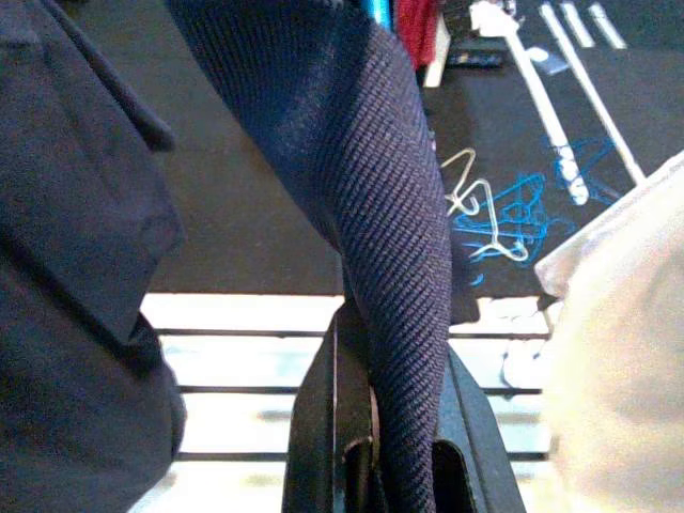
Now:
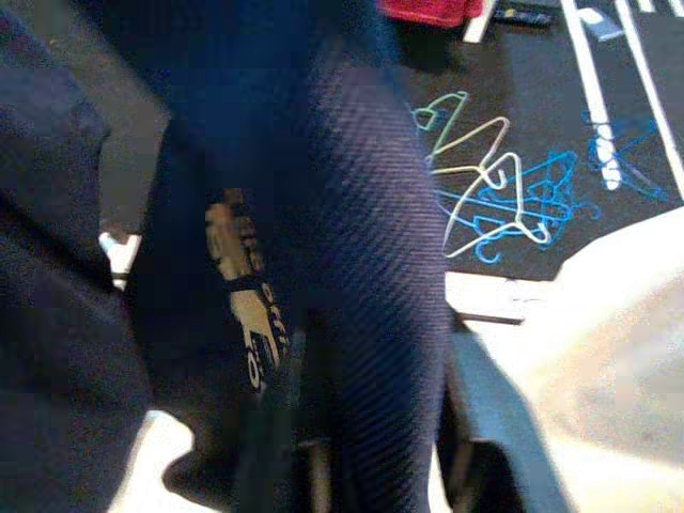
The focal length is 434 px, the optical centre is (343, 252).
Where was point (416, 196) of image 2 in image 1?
moved
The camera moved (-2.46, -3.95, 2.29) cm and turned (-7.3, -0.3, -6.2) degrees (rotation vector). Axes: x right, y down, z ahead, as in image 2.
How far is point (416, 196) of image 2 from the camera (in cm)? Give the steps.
In image 1: it moved, so can't triangulate
Estimated depth ≈ 6.7 cm
